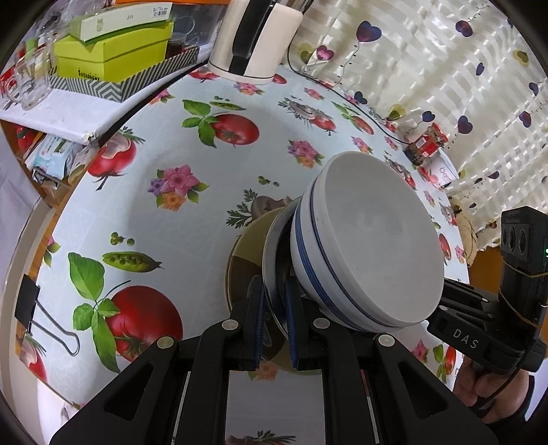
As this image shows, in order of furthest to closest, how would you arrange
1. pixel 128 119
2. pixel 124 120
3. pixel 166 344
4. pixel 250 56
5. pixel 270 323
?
1. pixel 250 56
2. pixel 124 120
3. pixel 128 119
4. pixel 270 323
5. pixel 166 344

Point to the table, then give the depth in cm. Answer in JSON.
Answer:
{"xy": [192, 239], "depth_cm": 17.7}

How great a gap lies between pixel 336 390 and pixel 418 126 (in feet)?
2.361

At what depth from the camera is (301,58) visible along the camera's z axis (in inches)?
16.37

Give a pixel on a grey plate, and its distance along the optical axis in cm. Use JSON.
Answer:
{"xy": [272, 270], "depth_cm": 12.2}

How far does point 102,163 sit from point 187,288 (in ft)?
0.552

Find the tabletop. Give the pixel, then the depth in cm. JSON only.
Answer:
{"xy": [205, 170], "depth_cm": 21.2}

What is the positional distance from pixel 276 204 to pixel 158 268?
0.449 ft

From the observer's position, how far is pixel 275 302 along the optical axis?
0.116 m

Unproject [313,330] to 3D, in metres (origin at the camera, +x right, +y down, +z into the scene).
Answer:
(0.016, 0.039, 0.073)

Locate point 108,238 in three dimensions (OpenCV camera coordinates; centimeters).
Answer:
(-14.6, 0.7, 14.6)

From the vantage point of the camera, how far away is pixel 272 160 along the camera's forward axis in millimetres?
254

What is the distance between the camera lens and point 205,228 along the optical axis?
18.6 cm

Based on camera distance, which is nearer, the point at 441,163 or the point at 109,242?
the point at 109,242

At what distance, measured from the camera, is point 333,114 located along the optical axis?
0.393 meters

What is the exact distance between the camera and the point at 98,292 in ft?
0.410

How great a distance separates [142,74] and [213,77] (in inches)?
5.34

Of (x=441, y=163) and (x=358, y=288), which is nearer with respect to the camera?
(x=358, y=288)

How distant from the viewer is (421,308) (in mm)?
95

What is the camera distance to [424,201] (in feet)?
1.318
